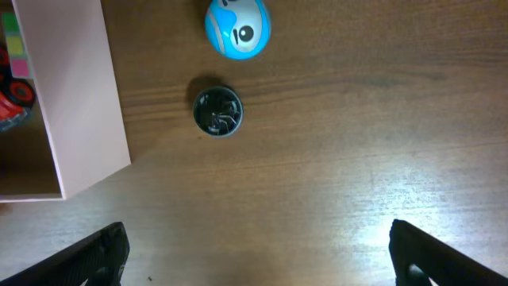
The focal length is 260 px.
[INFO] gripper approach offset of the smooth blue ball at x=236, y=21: 0.16 meters.
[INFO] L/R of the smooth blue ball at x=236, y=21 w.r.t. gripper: Left.
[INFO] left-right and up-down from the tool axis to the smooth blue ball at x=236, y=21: 0.01 meters left, 0.07 meters up.
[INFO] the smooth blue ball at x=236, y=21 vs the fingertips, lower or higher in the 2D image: Higher.
